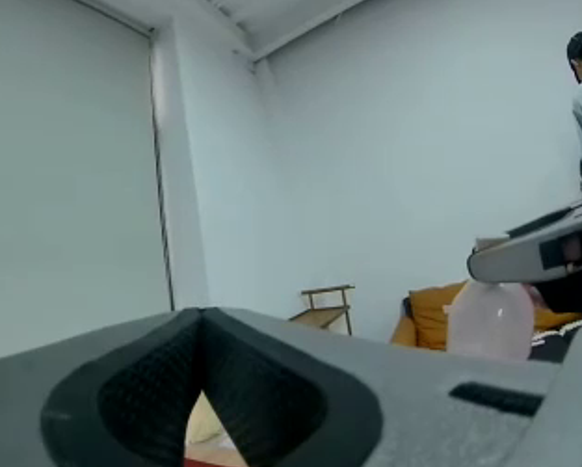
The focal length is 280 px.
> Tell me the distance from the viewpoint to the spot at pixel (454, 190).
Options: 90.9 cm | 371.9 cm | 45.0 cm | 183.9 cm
183.9 cm
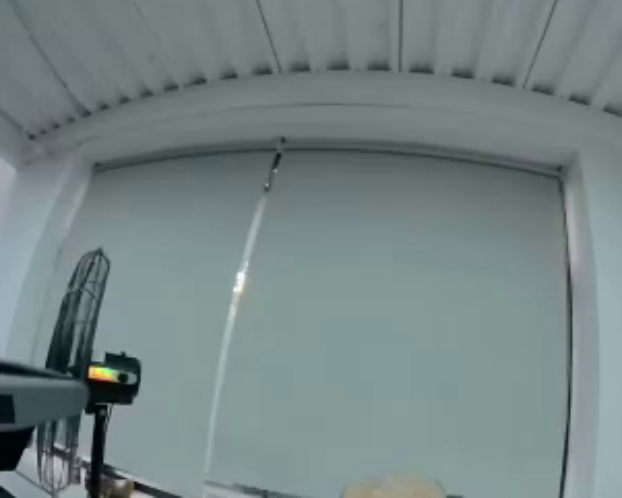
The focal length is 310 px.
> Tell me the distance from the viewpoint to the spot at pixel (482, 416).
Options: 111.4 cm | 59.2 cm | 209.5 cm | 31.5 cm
111.4 cm
